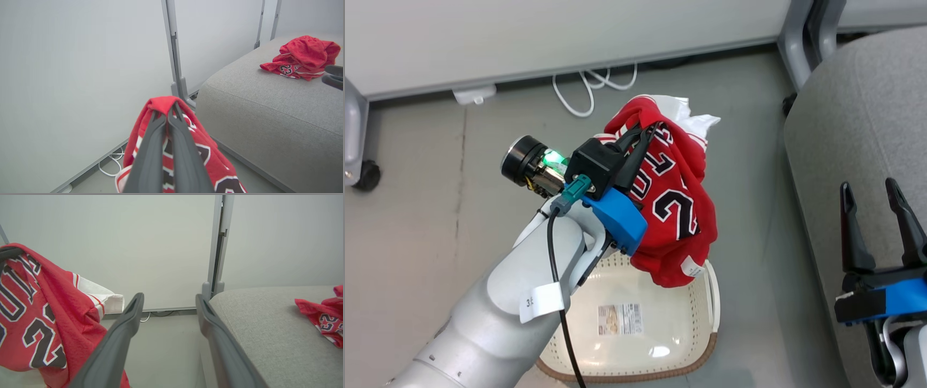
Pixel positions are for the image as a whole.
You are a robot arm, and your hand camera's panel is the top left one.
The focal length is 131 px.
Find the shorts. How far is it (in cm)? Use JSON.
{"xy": [303, 57], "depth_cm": 35.5}
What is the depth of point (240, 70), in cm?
50.9
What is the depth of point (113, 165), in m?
0.635
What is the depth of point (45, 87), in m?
0.401
